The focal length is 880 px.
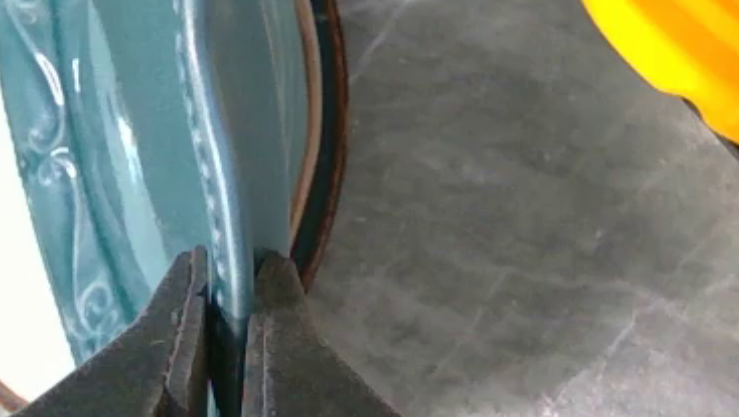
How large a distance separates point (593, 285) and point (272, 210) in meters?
0.116

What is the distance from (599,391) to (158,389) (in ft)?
0.524

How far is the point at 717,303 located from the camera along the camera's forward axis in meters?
0.210

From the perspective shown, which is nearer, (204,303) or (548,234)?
(204,303)

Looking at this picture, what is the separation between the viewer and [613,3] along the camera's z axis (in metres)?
0.140

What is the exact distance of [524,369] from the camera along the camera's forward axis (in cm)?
23.3

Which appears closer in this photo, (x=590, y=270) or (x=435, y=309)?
(x=590, y=270)

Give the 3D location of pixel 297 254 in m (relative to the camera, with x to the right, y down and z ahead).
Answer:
(-0.019, 0.012, 0.227)

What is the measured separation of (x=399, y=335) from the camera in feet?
0.826

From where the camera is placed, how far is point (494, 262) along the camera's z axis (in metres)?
0.237

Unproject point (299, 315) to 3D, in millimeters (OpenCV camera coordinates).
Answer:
(-9, 14, 114)

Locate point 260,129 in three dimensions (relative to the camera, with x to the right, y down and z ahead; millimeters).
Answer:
(-16, -12, 129)

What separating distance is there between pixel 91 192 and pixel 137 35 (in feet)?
0.202

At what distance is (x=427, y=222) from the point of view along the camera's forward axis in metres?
0.247

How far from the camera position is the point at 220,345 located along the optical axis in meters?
0.100

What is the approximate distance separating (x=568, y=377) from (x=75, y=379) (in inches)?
6.38

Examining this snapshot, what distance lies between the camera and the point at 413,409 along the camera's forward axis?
0.250 m

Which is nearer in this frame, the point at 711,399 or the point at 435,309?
the point at 711,399

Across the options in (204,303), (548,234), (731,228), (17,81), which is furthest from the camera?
(17,81)

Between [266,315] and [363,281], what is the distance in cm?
14.7

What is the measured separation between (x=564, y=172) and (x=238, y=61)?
4.99 inches

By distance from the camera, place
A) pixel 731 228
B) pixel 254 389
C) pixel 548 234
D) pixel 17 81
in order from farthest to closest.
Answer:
pixel 17 81
pixel 548 234
pixel 731 228
pixel 254 389

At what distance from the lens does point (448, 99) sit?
0.244 m
